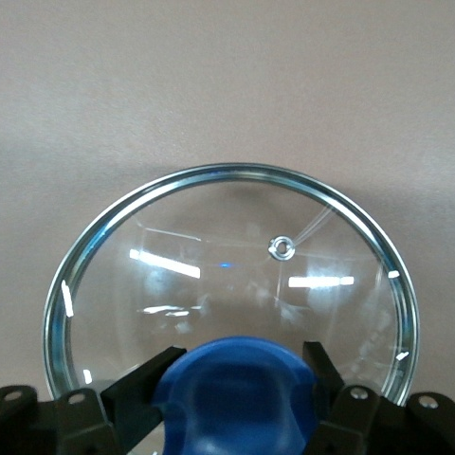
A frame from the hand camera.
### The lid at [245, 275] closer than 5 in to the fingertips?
Yes

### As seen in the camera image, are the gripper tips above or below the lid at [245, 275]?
Below

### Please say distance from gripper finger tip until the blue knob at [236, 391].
Roughly 3.9 cm

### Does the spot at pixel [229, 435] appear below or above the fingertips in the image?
Below

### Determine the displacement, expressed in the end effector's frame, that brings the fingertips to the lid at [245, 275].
Left: 0.3 cm; up: 3.0 cm; forward: 6.2 cm

